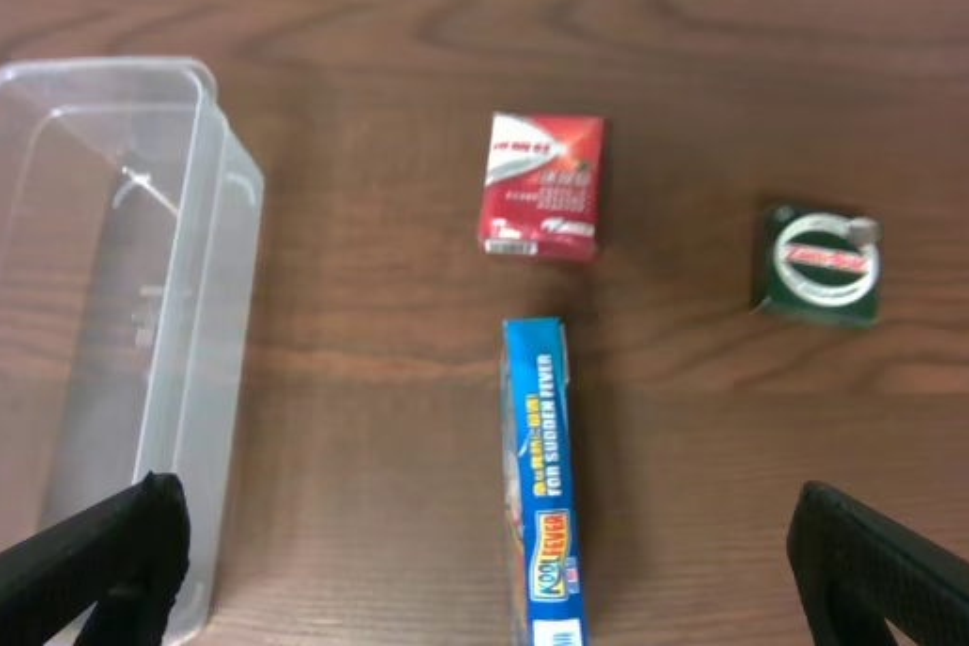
To reach the container at (x=64, y=385), the red box at (x=544, y=147) would have to move horizontally in the image, toward the left.
Since the blue box at (x=537, y=454) won't move, the container at (x=64, y=385) must go to the right in the image to meet it.
Pushing the container at (x=64, y=385) to the blue box at (x=537, y=454) moves it, in depth from the camera, closer
Along the image's vertical axis, the container at (x=64, y=385) is displaced from the red box at (x=544, y=147) in this direction: down.
